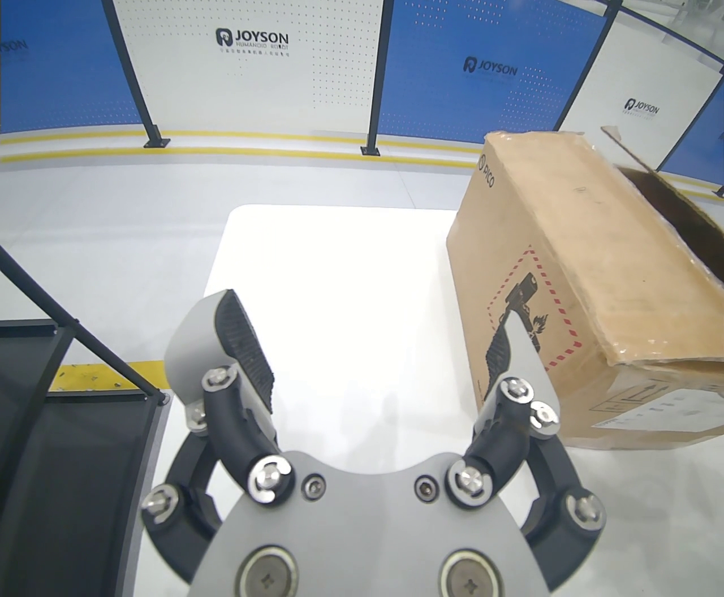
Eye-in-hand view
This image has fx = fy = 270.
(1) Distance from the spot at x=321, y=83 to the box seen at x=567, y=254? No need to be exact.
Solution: approx 81 in
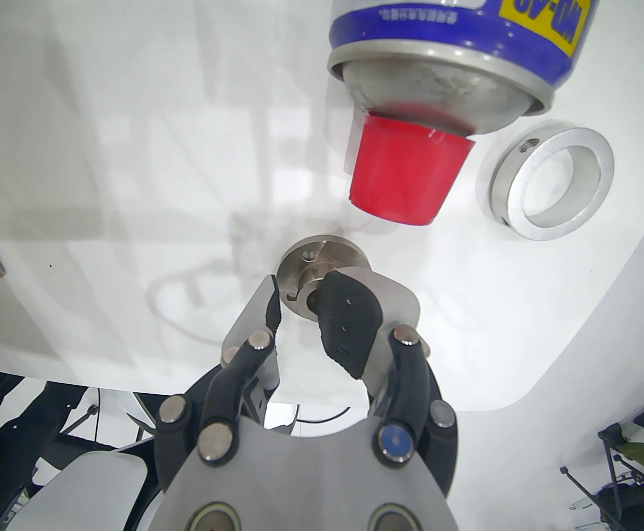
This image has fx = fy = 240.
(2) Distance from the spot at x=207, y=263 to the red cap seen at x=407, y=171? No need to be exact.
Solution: approx 5 in
